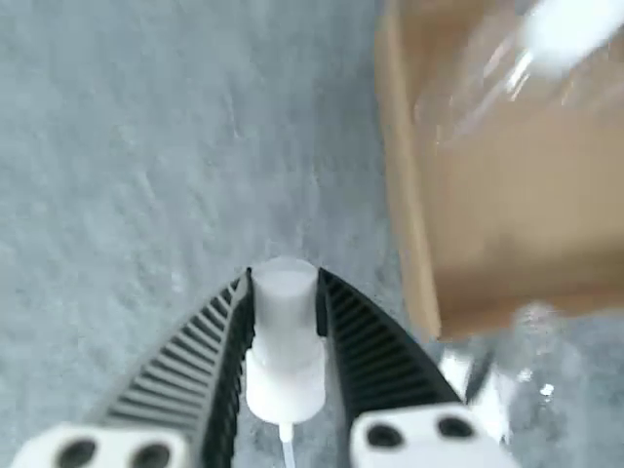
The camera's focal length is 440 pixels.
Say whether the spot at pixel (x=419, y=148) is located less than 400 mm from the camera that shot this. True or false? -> true
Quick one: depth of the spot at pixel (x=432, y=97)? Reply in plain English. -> It's about 273 mm away.
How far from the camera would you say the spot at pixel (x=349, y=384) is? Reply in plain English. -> I'd say 90 mm.
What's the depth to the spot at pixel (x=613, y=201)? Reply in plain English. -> 268 mm from the camera.
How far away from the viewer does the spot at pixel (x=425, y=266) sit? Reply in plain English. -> The camera is 228 mm from the spot at pixel (x=425, y=266).
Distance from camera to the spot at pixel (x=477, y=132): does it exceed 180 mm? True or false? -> true
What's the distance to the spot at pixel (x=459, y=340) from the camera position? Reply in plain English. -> It's about 260 mm away.
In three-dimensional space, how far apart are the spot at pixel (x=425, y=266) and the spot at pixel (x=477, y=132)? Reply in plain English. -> I get 102 mm.
